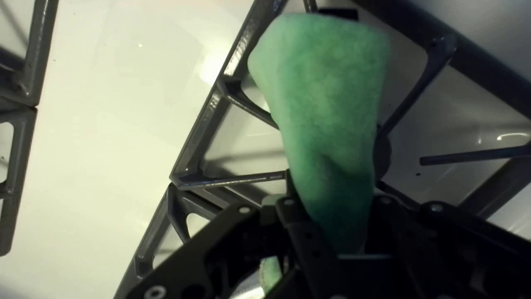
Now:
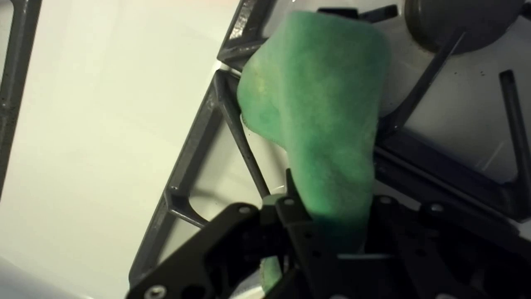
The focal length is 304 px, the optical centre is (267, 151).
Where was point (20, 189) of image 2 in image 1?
[23, 243]
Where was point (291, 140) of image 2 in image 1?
moved
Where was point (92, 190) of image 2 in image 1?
[78, 248]
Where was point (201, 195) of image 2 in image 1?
[162, 254]
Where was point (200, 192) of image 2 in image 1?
[162, 252]
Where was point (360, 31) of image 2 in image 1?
moved
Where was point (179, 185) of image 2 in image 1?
[143, 253]
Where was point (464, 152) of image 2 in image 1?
hidden
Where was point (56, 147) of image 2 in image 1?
[49, 218]
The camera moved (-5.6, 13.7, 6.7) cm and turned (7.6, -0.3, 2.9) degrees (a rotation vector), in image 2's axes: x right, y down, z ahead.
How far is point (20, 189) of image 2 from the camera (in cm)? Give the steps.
In image 1: (23, 243)
Lens distortion: small
Corrected for the turn = (23, 243) rotated by (-7.6, 0.3, -2.9) degrees = (19, 302)
Shift in y = 302 - 189 = 113 px
Pixels from centre = 302 - 151 = 151 px
Depth = (focal length * move down - pixels from centre * move ahead) / shift = (304 * 13.7 - 151 * 6.7) / 113 = (4164.8 - 1011.7) / 113 = 3153.1 / 113 = 27.9 cm
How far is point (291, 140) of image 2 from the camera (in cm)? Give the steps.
In image 1: it moved, so can't triangulate
Depth by eye ~ 12.7 cm
